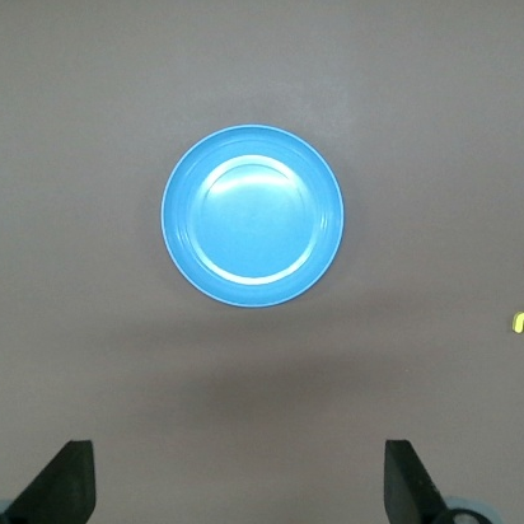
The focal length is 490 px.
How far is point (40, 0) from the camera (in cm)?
52.7
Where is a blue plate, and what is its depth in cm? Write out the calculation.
Location: (252, 214)
Opposite edges: (162, 215), (342, 215)
Apparent size = 342 - 162 = 180 px
Physical size ≈ 19.6 cm
Depth = focal length × physical size / apparent size = 490 × 19.6 / 180 = 53.4 cm
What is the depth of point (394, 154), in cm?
55.2
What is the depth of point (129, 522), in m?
0.60
